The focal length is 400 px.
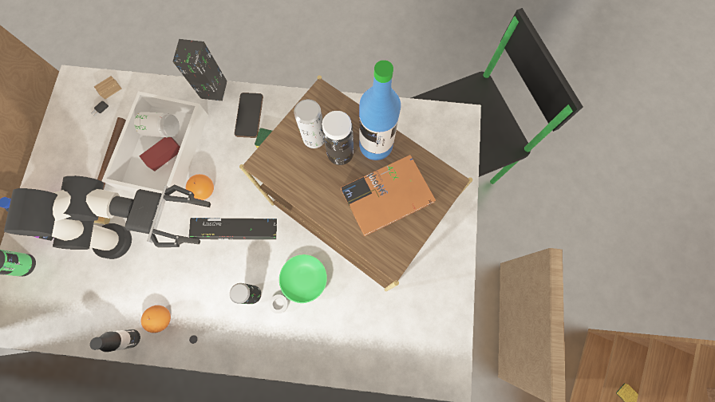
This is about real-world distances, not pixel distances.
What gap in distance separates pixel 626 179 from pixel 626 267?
0.476m

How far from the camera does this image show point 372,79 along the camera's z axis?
90.56 inches

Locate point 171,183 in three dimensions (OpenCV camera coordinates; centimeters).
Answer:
(-54.3, -5.0, 117.5)

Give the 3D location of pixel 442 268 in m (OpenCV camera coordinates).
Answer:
(0.249, 0.198, 1.176)

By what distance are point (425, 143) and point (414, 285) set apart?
17.57 inches

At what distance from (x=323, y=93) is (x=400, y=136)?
209mm

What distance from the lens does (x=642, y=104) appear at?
225.2 cm

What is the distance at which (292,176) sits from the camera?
89.4 centimetres

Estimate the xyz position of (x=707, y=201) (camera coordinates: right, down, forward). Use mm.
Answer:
(1837, 2, 2106)

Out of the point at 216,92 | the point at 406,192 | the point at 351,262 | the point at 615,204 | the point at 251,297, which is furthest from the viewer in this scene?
the point at 615,204

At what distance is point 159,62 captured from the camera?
2335 mm

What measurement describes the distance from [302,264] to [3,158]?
0.992 meters

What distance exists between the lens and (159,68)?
2325mm

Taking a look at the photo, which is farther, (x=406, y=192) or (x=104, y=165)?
(x=104, y=165)

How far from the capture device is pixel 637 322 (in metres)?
1.953

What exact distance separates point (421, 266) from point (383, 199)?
1.290 ft

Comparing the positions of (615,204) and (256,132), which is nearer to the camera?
(256,132)

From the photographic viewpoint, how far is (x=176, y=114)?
4.278 ft

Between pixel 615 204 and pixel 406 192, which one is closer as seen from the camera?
pixel 406 192

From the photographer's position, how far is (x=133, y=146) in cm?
126.5

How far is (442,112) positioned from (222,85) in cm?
72.0

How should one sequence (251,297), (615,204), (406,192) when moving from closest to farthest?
(406,192), (251,297), (615,204)

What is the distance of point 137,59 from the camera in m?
2.341
